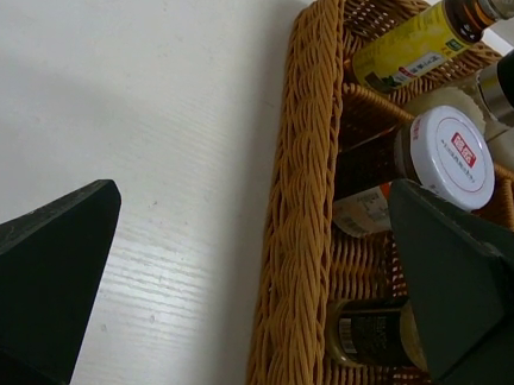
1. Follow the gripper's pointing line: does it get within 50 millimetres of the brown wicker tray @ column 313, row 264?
No
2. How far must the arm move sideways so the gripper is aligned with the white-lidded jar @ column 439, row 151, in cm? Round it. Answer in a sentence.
For the fingers to line up with the white-lidded jar @ column 439, row 151, the hand should shift 10 centimetres right.
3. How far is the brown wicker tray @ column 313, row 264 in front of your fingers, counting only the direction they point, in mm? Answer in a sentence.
The brown wicker tray @ column 313, row 264 lies ahead of the gripper tips, along the gripper axis, by 16 millimetres.
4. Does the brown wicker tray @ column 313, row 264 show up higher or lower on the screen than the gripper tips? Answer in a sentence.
The brown wicker tray @ column 313, row 264 is lower in the picture.
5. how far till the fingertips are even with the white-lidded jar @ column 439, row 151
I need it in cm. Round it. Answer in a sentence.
The axial distance from the jaws to the white-lidded jar @ column 439, row 151 is 7 centimetres.
